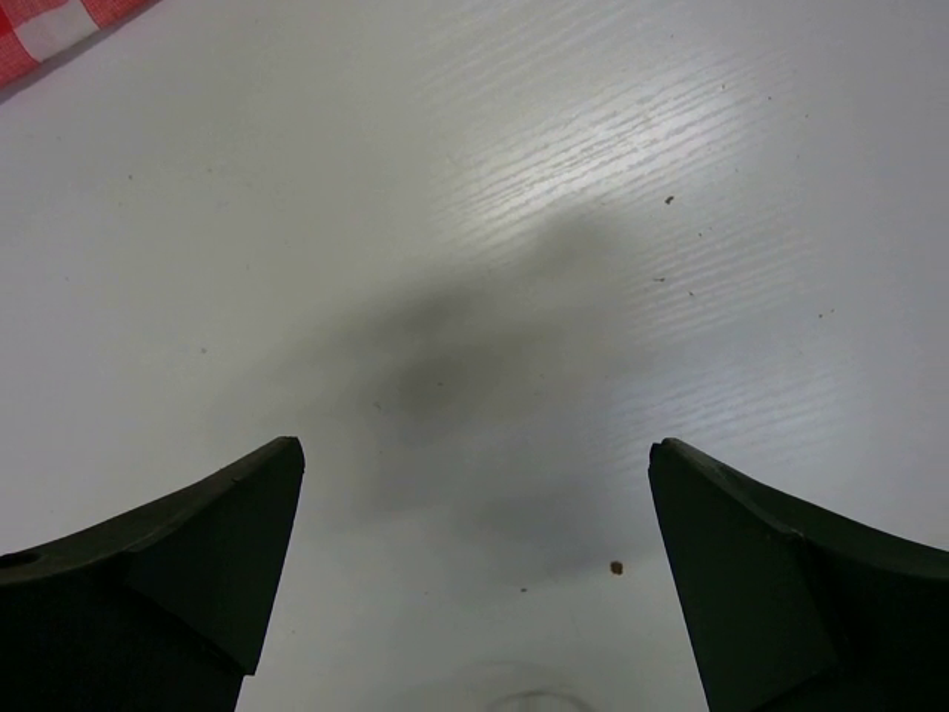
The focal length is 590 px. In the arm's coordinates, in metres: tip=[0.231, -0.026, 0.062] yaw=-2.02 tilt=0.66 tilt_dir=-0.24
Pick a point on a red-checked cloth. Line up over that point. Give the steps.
Red-checked cloth: at (37, 28)
Where the gripper would land: (510, 374)
Offset right in the image ~ -0.175 m
Offset up in the image ~ 0.129 m
Image right, in the arm's axes = (cos(yaw), sin(yaw)) = (cos(-2.02), sin(-2.02)) = (-0.434, -0.901)
Image up, in the arm's axes = (-sin(yaw), cos(yaw)) = (0.901, -0.434)
Move = offset right * image right + offset up * image up = -0.175 * (-0.434, -0.901) + 0.129 * (0.901, -0.434) = (0.192, 0.102) m
Goal = tip + move = (0.231, -0.026) + (0.192, 0.102) = (0.423, 0.076) m
Length of the move = sqrt(0.192**2 + 0.102**2) = 0.217 m
Already lined up (within 0.02 m)? 0.217 >= 0.02, so no
